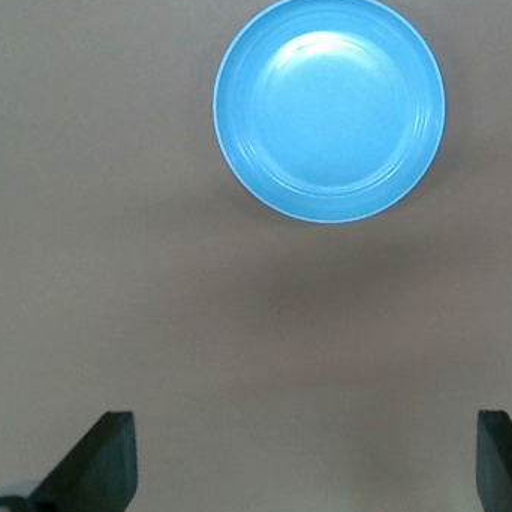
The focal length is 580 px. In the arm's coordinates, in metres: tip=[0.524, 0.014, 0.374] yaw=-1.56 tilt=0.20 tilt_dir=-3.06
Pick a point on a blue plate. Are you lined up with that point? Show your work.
Blue plate: pixel (331, 104)
Going straight down, the gripper lands at: (326, 157)
Offset right in the picture ≈ 0.007 m
Offset up in the picture ≈ 0.047 m
Picture right, in the arm's axes = (cos(yaw), sin(yaw)) = (cos(-1.56), sin(-1.56)) = (0.011, -1.000)
Picture up, in the arm's axes = (-sin(yaw), cos(yaw)) = (1.000, 0.011)
Move = offset right · picture right + offset up · picture up = 0.007 · (0.011, -1.000) + 0.047 · (1.000, 0.011) = (0.047, -0.006) m
Target = tip + move = (0.524, 0.014) + (0.047, -0.006) = (0.571, 0.008) m
Distance to move = √(0.047² + (-0.006)²) = 0.047 m
Lined up (within 0.02 m)? 0.047 ≥ 0.02, so no
